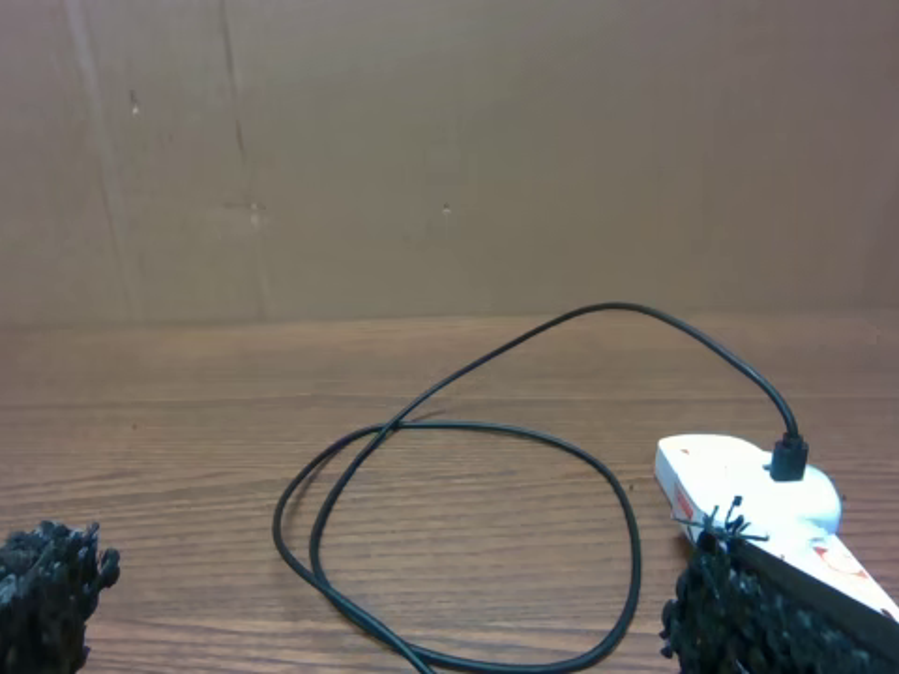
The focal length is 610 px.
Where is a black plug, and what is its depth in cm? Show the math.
Location: (789, 457)
Opposite edges: (785, 480), (793, 434)
Size in the image = sqrt((793 - 785)^2 + (480 - 434)^2) = 47 px
True size ≈ 2.3 cm
Distance from the camera = focal length * true size / size in the image = 610 * 2.3 / 47 = 29.9 cm
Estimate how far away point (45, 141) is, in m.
0.59
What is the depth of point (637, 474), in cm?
39.0
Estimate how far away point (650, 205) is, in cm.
58.1
